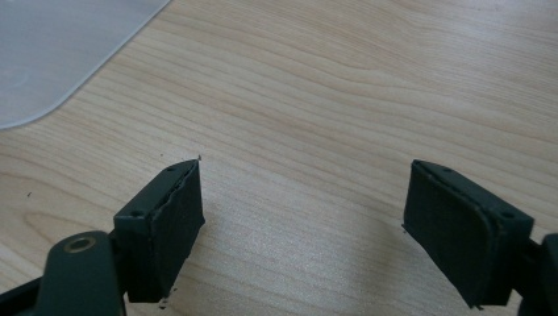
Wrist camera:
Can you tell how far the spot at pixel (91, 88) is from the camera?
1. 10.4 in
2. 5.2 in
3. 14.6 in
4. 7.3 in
2
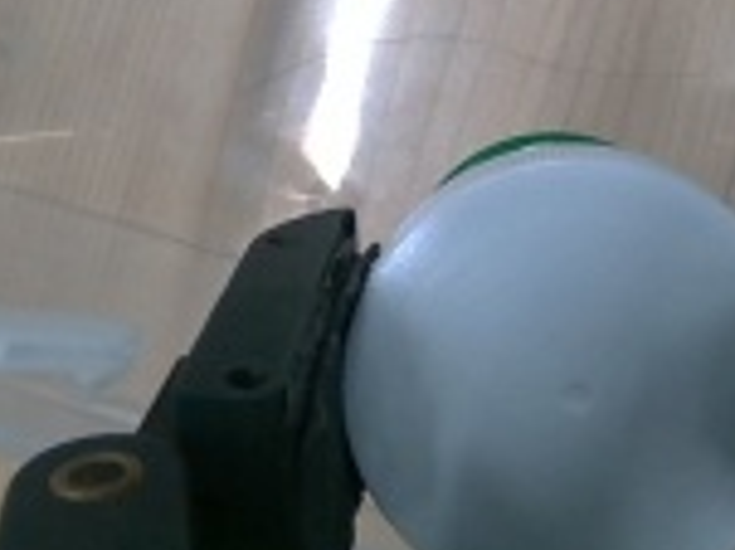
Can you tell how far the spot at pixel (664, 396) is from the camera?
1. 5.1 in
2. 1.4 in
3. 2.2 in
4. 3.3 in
4
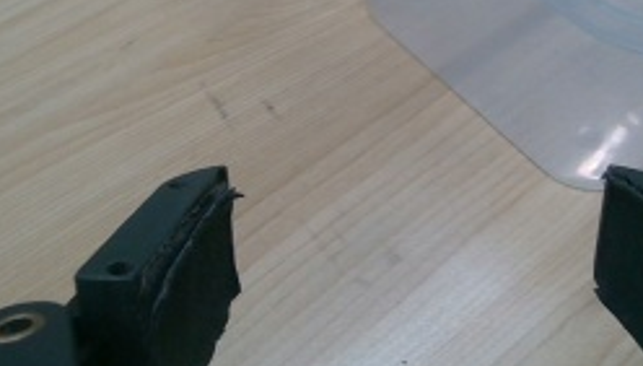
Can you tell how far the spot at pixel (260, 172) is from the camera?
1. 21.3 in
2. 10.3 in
2
